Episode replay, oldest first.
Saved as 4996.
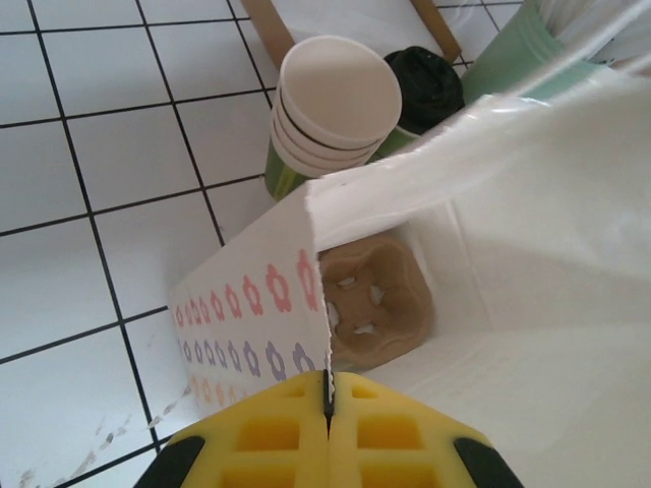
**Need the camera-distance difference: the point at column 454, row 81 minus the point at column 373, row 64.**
6.8 centimeters farther.

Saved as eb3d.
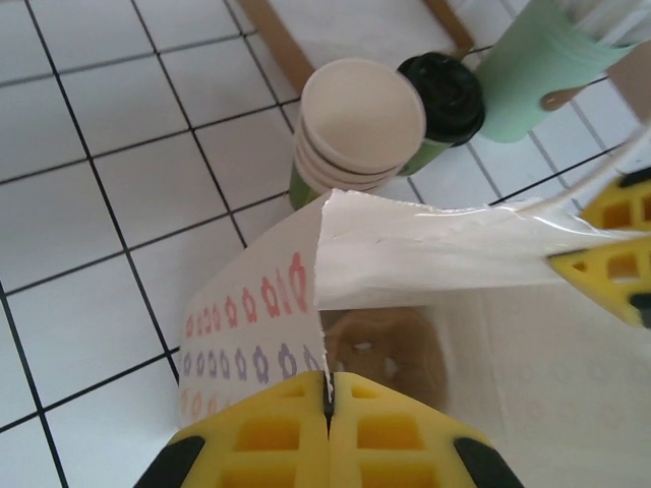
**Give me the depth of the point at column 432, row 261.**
I'd estimate 17.3 centimeters.

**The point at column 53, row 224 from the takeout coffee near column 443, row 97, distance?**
They're about 36.1 centimeters apart.

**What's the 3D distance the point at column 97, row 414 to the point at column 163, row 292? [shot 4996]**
Estimated: 10.4 centimeters.

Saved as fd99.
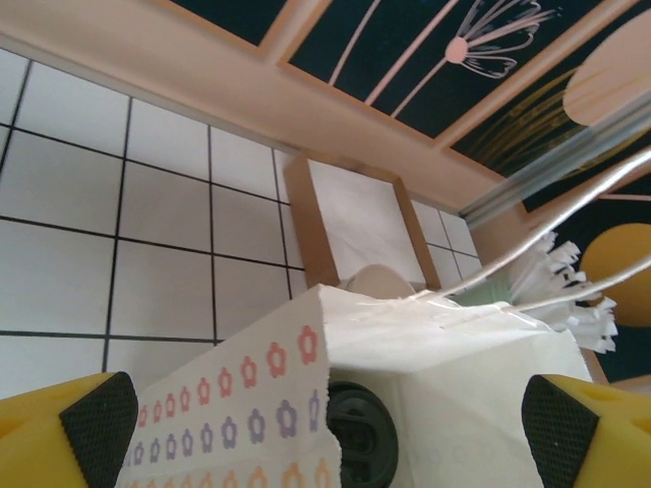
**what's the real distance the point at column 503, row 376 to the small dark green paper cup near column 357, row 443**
About 11.9 centimeters apart.

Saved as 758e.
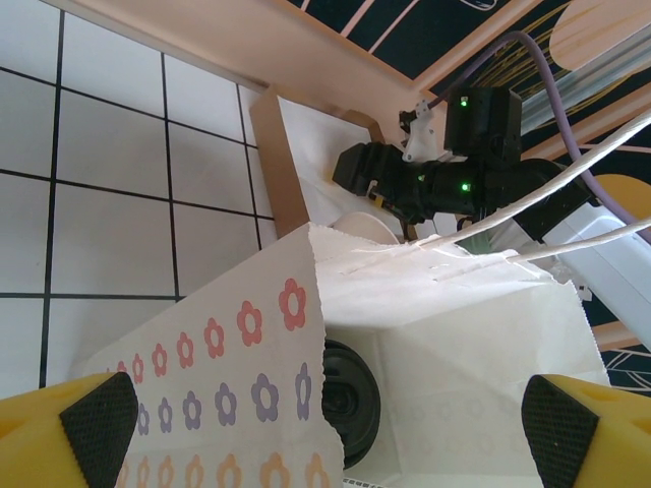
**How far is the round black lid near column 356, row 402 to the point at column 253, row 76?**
Approximately 47.2 centimeters.

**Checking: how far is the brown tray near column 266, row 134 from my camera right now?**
Around 49.6 centimeters.

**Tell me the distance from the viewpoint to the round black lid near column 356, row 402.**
I'd estimate 28.6 centimeters.

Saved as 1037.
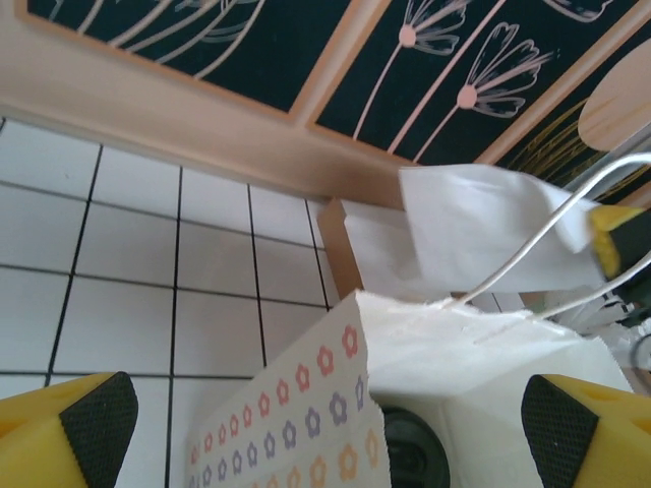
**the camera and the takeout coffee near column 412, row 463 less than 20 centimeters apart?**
no

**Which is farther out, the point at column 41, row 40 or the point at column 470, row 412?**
The point at column 41, row 40 is further.

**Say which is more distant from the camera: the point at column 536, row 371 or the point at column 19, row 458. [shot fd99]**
Looks like the point at column 536, row 371.

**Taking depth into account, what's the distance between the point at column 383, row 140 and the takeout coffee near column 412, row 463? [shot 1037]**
Around 47.1 centimeters.

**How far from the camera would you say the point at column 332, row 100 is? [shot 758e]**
The camera is 65.6 centimeters from the point at column 332, row 100.

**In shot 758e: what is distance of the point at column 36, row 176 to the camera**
The point at column 36, row 176 sits about 32.4 centimeters away.

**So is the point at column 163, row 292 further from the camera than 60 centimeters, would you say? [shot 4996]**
no

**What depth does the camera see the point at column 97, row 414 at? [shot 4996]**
Its depth is about 30.4 centimeters.

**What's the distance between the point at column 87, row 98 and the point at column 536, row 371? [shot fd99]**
Somewhere around 51.0 centimeters.

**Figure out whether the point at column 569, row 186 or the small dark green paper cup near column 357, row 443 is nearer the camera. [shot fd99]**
The small dark green paper cup near column 357, row 443 is in front.

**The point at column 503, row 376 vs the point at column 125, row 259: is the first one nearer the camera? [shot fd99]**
yes

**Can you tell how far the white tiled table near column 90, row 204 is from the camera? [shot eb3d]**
Maybe 36.7 centimeters.

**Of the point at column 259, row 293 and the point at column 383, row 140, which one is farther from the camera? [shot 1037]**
The point at column 383, row 140 is the more distant one.

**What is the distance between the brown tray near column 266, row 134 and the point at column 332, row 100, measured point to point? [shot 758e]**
Around 20.7 centimeters, point to point.

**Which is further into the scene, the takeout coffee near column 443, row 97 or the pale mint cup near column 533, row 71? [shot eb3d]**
the pale mint cup

